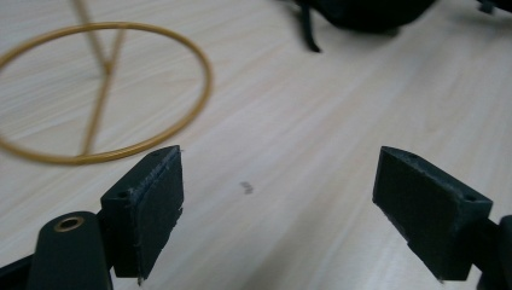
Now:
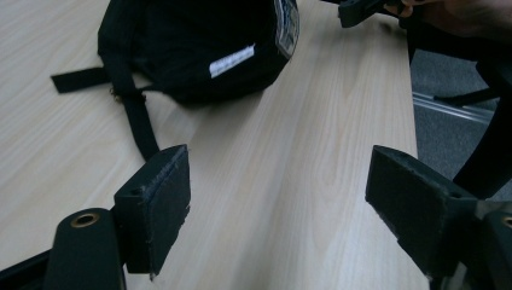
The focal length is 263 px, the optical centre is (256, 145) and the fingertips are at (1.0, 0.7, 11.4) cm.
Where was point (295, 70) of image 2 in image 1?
[429, 31]
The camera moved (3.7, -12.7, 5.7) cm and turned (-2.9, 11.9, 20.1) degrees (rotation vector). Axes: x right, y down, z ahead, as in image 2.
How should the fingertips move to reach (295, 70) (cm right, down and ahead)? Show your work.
Match in image 1: (429, 31)
Lens distortion: small
With the camera's turn undone = (429, 31) rotated by (2.9, -11.9, -20.1) degrees = (317, -15)
Disparity in y = -15 - 70 = -85 px
Pixels from centre = -15 - 145 = -160 px
Depth = (focal length × move down - pixels from centre × move ahead) / disparity = (263 × (-12.7) - (-160) × 5.7) / (-85) = (-3340.1 - (-912)) / (-85) = -2428.1 / (-85) = 28.6 cm
Right of the camera = (x - centre x) × depth / focal length = (295 - 256) × 28.6 / 263 = 4.2 cm
Down from the camera = (y - centre y) × depth / focal length = (70 - 145) × 28.6 / 263 = -8.2 cm
From the fingertips = (right, down, depth) - fingertips = (4.2, -8.2, 28.6) - (1.0, 0.7, 11.4) = (3.2, -8.9, 17.2) cm
Would the fingertips close on that exact spot? no
